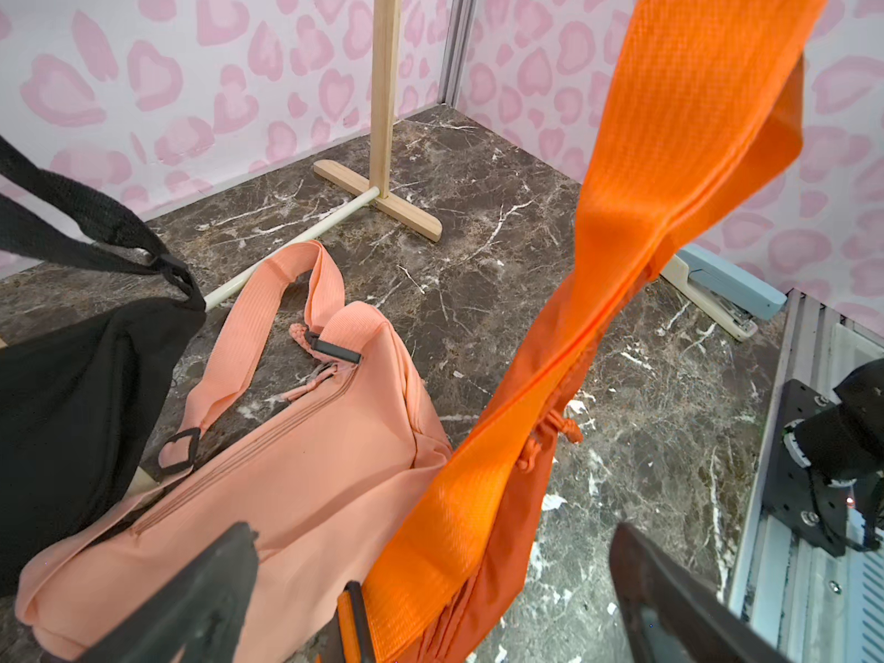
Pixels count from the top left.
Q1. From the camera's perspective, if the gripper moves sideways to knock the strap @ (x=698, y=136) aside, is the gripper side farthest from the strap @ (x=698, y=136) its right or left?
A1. left

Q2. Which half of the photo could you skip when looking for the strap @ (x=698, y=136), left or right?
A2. left

